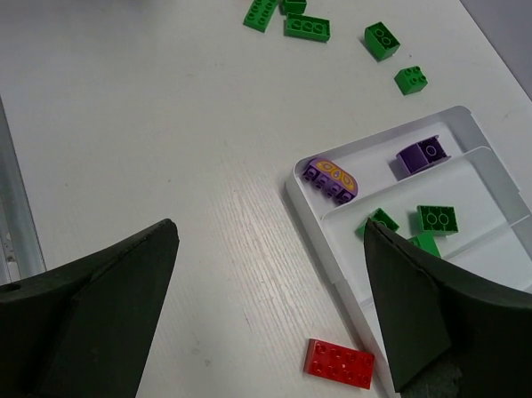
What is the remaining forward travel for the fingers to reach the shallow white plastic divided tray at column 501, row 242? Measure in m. 0.147 metres.
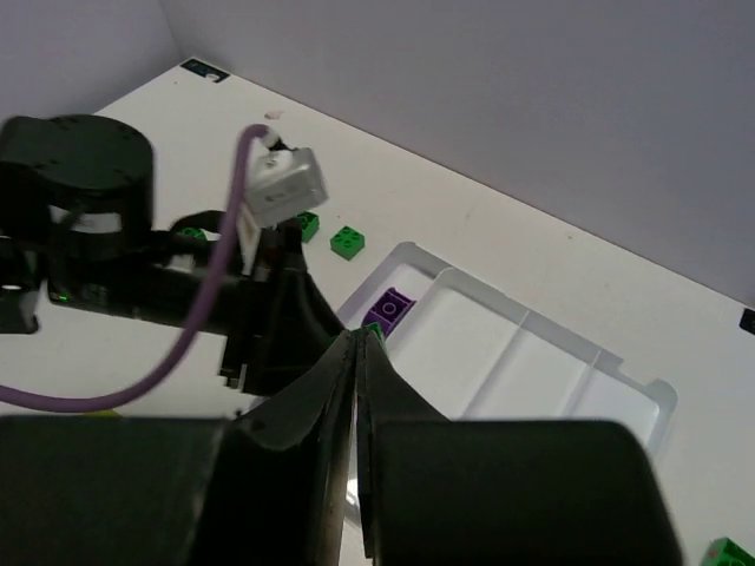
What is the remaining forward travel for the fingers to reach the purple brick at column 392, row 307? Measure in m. 0.216 metres.
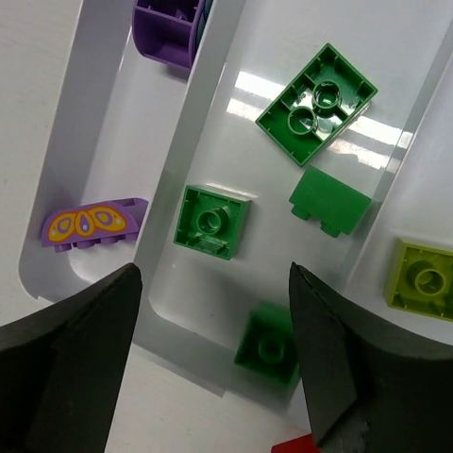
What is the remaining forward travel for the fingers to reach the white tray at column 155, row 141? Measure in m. 0.099 metres.
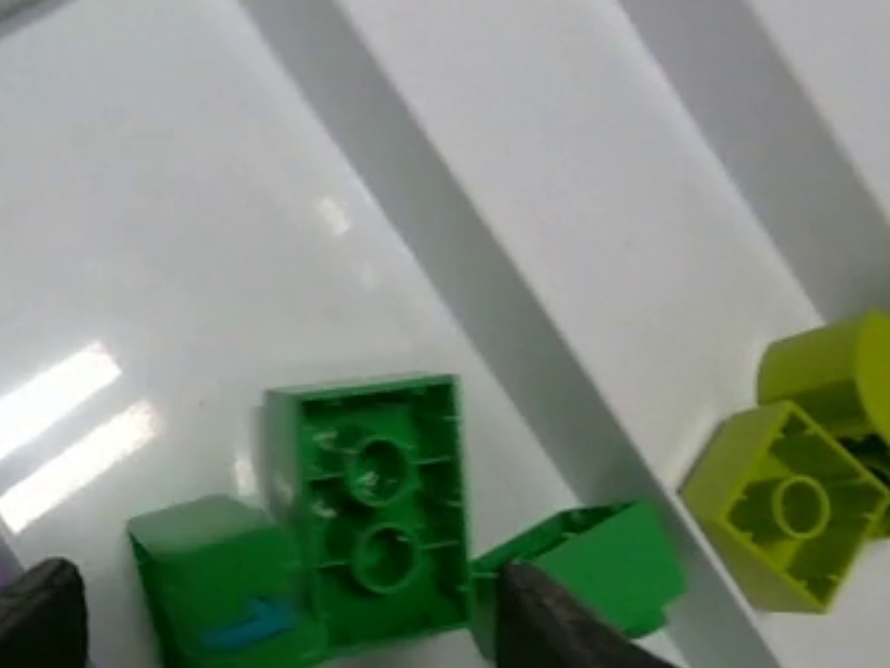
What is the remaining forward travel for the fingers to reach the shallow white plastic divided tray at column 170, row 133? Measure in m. 0.101 metres.
